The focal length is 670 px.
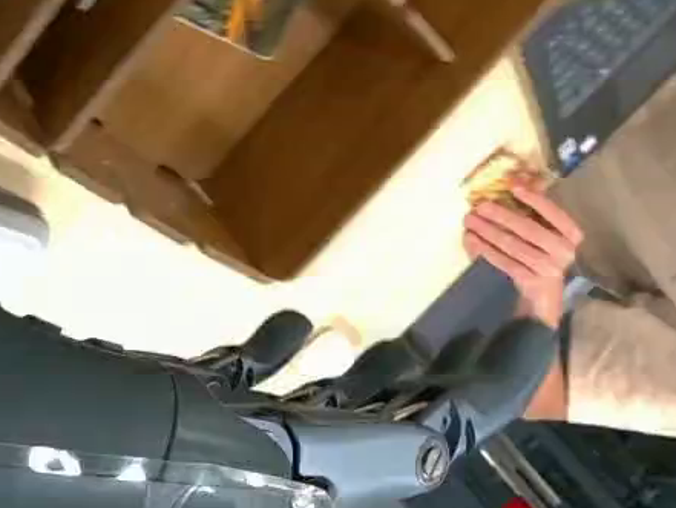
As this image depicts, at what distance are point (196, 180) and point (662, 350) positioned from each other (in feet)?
2.045

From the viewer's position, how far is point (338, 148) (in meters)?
0.228

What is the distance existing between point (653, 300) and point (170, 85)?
26.46 inches

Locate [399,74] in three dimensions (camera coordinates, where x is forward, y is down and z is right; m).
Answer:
(0.224, -0.061, 0.021)

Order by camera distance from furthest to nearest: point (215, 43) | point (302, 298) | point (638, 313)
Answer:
point (638, 313)
point (302, 298)
point (215, 43)

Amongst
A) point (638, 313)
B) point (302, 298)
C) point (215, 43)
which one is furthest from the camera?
point (638, 313)

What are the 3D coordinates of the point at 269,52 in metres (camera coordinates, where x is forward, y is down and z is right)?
(0.236, -0.072, -0.024)

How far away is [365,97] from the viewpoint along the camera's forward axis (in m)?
0.228

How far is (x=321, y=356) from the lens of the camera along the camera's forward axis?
569mm

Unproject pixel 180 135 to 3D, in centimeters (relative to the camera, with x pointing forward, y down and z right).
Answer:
(24.2, -4.3, -5.6)

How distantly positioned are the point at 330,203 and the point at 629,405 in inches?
23.57

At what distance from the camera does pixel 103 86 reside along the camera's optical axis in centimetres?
18.1

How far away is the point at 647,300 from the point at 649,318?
3.0cm

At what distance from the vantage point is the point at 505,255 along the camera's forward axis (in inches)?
21.16

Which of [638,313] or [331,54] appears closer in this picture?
[331,54]

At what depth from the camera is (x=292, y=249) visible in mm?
226

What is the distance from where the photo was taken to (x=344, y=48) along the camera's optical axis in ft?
0.784

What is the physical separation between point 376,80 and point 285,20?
0.039 metres

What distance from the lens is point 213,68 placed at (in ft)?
0.766

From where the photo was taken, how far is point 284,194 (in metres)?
0.234

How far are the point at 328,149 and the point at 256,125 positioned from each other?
0.117 ft

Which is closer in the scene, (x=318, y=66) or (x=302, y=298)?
(x=318, y=66)

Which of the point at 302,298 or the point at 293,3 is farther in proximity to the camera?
the point at 302,298
